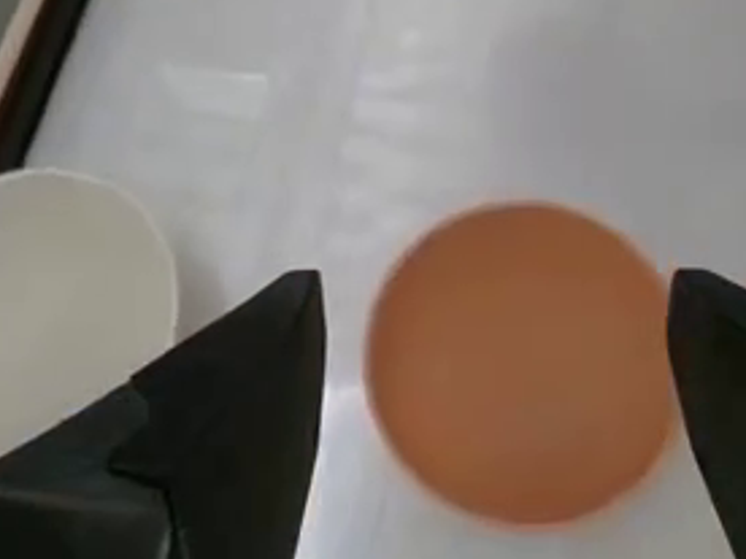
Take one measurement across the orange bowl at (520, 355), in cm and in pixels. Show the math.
True span ≈ 16.5 cm
Edge pixels: (503, 203), (532, 526)
Span in the image = √((532 - 503)² + (526 - 203)²) = 324 px
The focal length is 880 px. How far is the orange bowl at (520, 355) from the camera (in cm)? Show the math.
Depth = focal length · true span / span in the image = 880 · 16.5 / 324 = 44.8 cm
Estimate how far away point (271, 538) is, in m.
0.082
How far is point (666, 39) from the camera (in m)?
0.555
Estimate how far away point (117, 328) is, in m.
0.490
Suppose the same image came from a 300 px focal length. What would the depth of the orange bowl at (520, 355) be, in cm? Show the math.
Depth = focal length · true span / span in the image = 300 · 16.5 / 324 = 15.3 cm
